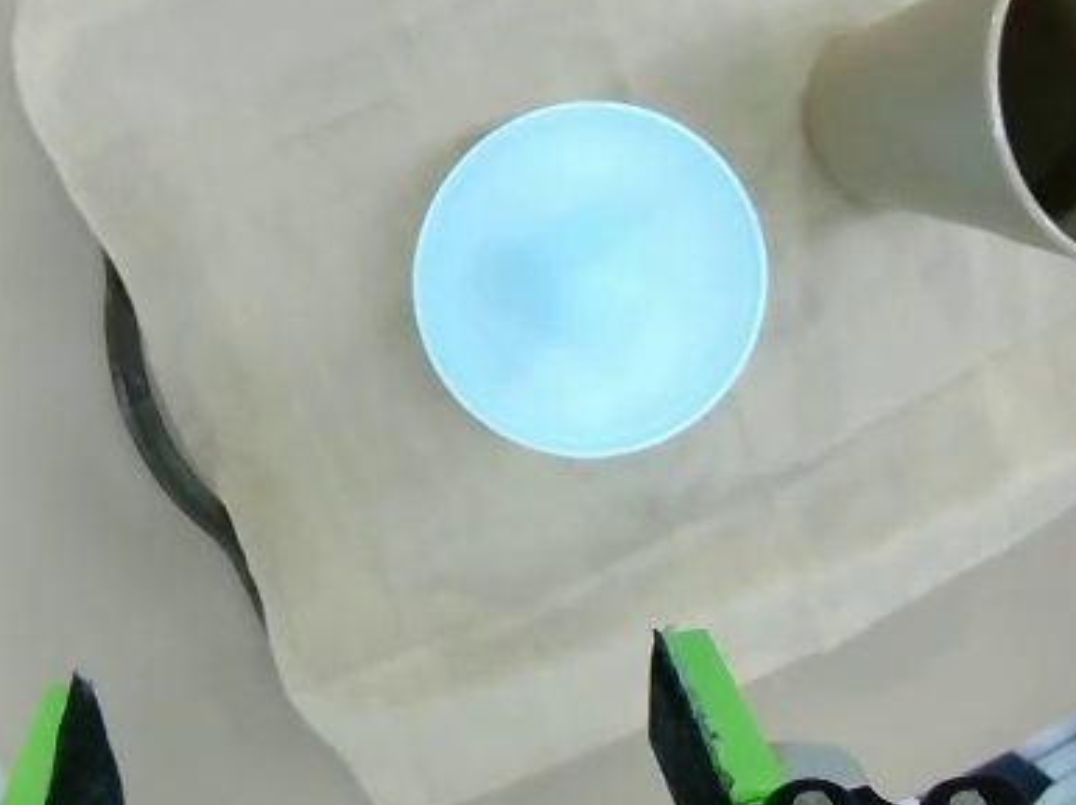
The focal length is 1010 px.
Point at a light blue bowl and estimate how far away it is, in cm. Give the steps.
Location: (591, 258)
Endpoints: (591, 102), (591, 457)
Span in pixels = 457 - 102 = 355 px
Actual span ~ 11.4 cm
Distance from the camera = focal length * actual span / span in pixels = 1010 * 11.4 / 355 = 32.4 cm
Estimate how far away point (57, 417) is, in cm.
38.6
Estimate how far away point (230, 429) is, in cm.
37.7
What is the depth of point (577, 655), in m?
0.379
